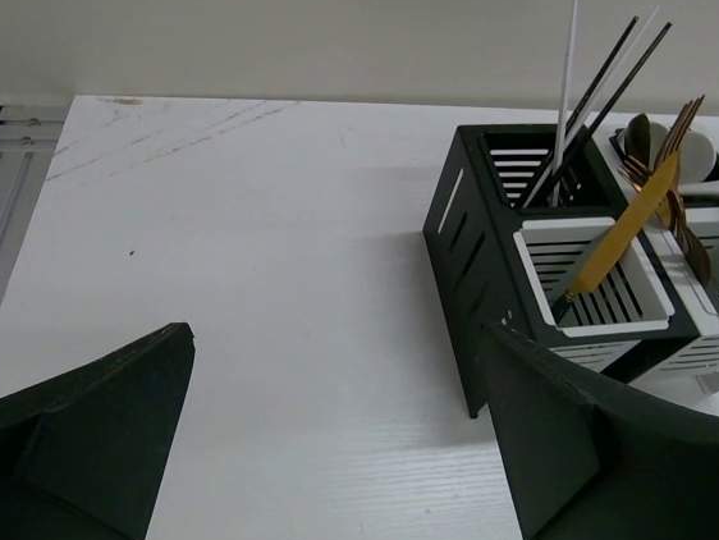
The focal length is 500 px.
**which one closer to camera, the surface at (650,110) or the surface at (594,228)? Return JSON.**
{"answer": "surface at (594,228)"}

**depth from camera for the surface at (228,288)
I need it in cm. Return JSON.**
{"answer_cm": 43.0}

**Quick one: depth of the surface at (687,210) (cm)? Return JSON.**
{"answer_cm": 35.7}

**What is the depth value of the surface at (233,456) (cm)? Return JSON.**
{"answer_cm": 35.3}

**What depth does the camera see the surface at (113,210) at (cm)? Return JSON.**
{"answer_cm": 46.3}

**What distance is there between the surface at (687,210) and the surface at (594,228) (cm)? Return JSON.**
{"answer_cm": 7.8}

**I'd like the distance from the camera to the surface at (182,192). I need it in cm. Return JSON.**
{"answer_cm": 48.4}

